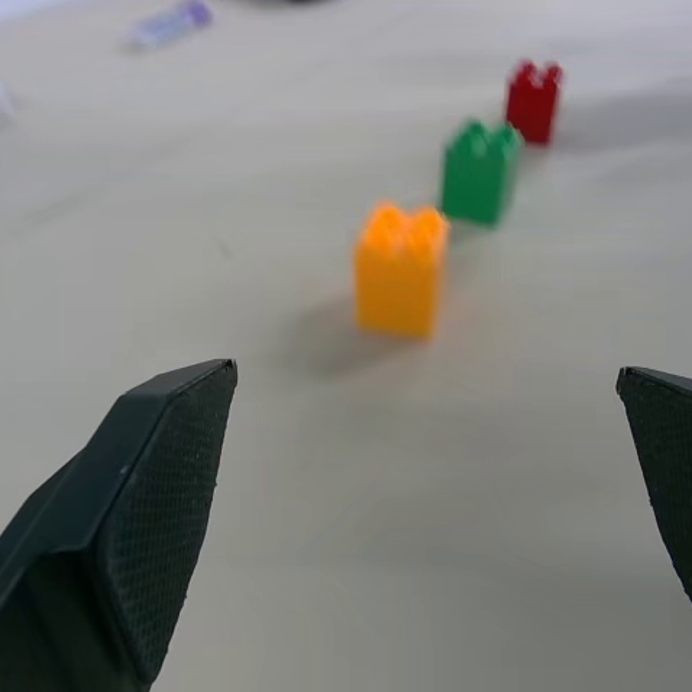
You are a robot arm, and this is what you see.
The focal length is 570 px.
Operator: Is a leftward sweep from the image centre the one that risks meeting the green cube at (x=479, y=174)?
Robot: no
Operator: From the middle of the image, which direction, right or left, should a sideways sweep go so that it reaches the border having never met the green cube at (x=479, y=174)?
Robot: left
